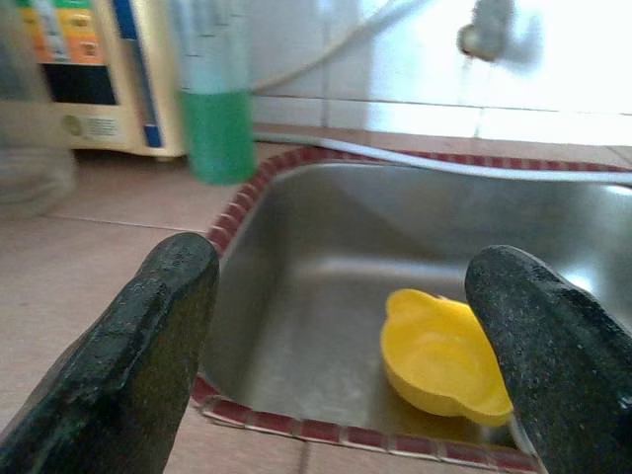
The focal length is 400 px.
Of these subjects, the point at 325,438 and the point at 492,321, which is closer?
the point at 492,321

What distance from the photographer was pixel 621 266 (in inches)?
15.81

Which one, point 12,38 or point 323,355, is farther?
point 323,355

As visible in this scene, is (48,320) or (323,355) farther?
(323,355)

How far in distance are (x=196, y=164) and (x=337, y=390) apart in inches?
9.54

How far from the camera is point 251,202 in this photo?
349 millimetres

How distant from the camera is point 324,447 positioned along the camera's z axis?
159 mm

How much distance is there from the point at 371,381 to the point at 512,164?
268mm

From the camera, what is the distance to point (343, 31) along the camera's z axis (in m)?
0.45

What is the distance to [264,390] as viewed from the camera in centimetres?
33.9

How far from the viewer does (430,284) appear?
474 mm

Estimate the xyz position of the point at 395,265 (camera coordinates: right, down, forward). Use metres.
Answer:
(0.094, 0.034, 0.484)

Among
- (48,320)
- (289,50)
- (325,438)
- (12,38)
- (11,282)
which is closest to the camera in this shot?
(325,438)

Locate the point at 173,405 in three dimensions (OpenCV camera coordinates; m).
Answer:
(-0.027, 0.031, 0.074)

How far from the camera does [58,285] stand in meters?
0.24

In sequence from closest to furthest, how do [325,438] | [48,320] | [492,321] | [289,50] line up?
[492,321]
[325,438]
[48,320]
[289,50]

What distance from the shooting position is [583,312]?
6.8cm

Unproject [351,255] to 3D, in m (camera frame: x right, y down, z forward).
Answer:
(0.040, 0.022, 0.484)

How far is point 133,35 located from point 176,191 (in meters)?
0.13

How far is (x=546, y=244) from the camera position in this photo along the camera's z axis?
1.458ft

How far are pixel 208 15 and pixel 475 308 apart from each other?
290 mm

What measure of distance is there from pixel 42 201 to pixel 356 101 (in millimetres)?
345

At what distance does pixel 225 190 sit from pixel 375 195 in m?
0.17
